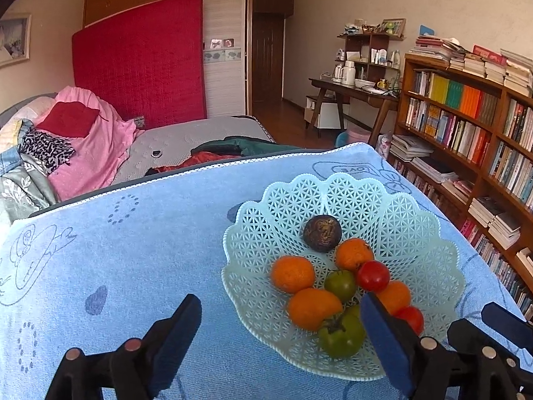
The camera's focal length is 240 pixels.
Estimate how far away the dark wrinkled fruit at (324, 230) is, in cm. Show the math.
Real size ≈ 4.1 cm
Edges: (309, 246), (336, 219)
Size in the image = √((336 - 309)² + (246 - 219)²) = 38 px
Distance = focal length · real size / size in the image = 240 · 4.1 / 38 = 25.9 cm
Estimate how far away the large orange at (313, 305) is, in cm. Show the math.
Real size ≈ 3.8 cm
Edges: (293, 322), (331, 292)
Size in the image = √((331 - 293)² + (322 - 292)²) = 48 px
Distance = focal length · real size / size in the image = 240 · 3.8 / 48 = 19.0 cm
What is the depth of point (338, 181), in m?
0.27
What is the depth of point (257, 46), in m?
3.69
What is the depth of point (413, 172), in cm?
149.8
